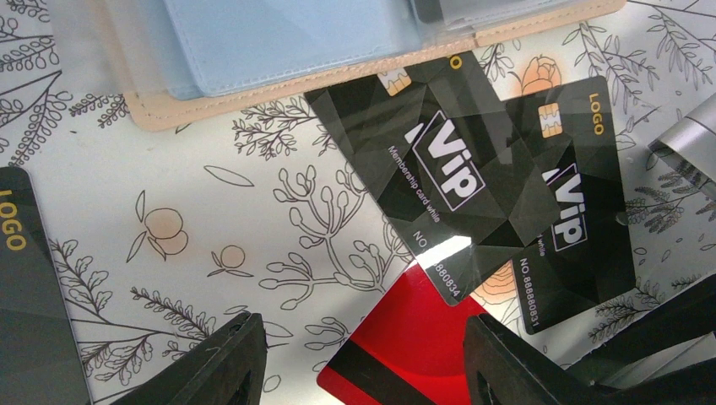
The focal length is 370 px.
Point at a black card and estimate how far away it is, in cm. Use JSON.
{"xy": [575, 266], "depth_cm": 13.7}
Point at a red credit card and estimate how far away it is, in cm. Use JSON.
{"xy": [396, 364], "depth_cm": 12.1}
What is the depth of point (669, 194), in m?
0.15
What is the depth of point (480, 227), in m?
0.12
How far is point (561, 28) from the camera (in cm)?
12.7
